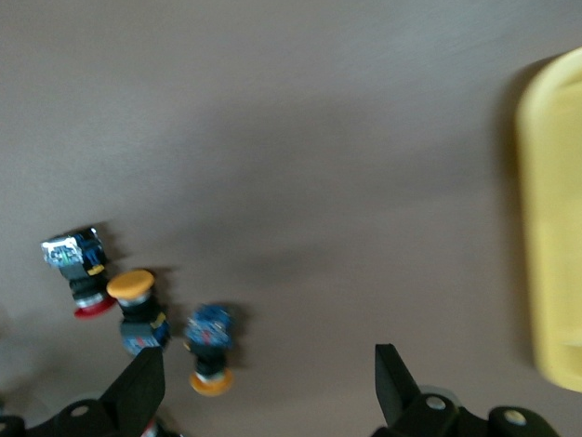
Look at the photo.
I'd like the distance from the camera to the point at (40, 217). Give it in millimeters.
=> 332 mm
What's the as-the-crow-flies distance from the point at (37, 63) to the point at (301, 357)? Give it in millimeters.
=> 338 mm
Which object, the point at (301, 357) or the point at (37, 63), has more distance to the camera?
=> The point at (301, 357)
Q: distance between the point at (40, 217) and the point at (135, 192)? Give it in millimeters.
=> 103 mm
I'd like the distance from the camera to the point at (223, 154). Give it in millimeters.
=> 287 mm
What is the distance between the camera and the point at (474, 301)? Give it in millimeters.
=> 300 mm
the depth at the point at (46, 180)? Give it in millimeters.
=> 318 mm
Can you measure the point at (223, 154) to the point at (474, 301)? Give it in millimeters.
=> 241 mm
